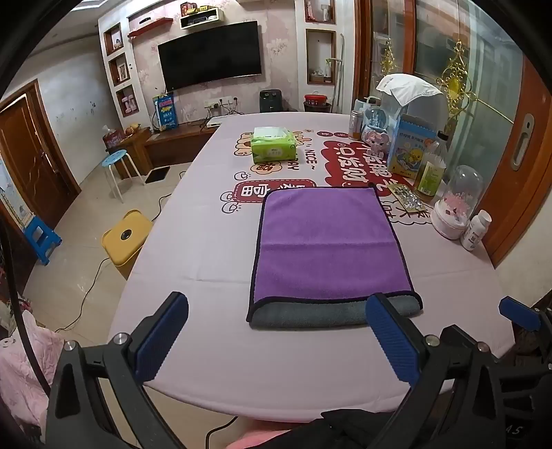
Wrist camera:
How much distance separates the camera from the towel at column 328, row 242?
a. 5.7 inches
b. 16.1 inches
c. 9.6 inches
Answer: b
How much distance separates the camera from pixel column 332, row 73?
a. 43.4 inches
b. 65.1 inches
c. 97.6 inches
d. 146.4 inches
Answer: b
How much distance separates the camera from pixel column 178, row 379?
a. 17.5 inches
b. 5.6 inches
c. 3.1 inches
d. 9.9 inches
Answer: d
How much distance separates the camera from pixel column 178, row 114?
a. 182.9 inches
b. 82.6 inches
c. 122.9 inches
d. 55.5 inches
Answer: b
